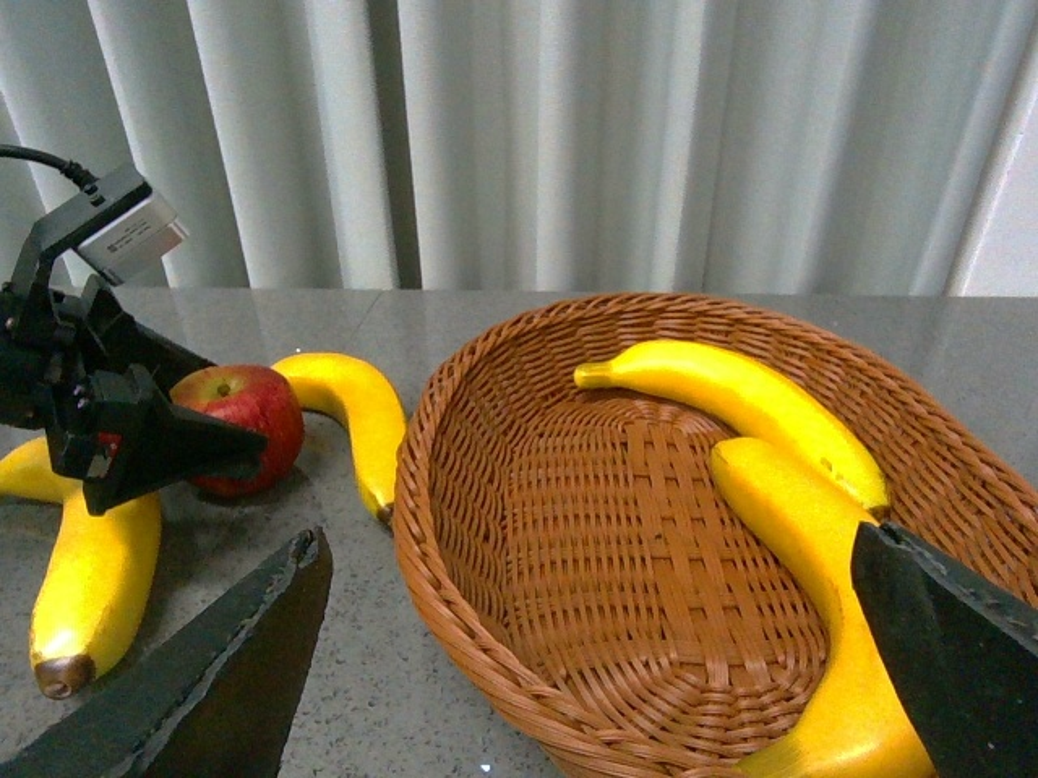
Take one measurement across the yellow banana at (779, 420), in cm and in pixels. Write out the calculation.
Actual span: about 15.8 cm
Edge pixels: (621, 353), (875, 461)
Span in the image = sqrt((875 - 621)^2 + (461 - 353)^2) = 276 px
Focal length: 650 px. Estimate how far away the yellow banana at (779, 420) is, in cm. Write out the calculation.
Depth = focal length * actual span / span in the image = 650 * 15.8 / 276 = 37.2 cm
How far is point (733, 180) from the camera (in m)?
0.624
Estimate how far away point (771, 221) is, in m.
0.636
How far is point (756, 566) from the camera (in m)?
0.297
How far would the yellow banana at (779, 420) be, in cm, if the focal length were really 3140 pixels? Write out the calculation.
Depth = focal length * actual span / span in the image = 3140 * 15.8 / 276 = 179.8 cm
